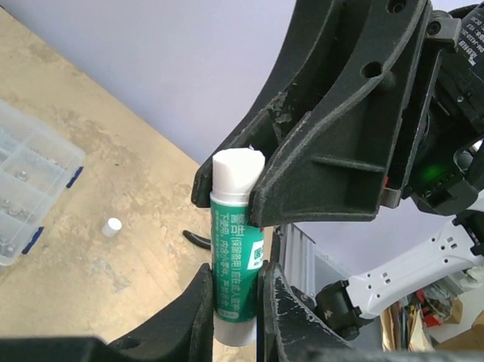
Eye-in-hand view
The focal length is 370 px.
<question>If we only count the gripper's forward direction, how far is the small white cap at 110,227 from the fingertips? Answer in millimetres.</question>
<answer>~235 millimetres</answer>
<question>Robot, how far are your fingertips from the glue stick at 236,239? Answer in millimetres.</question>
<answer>~31 millimetres</answer>
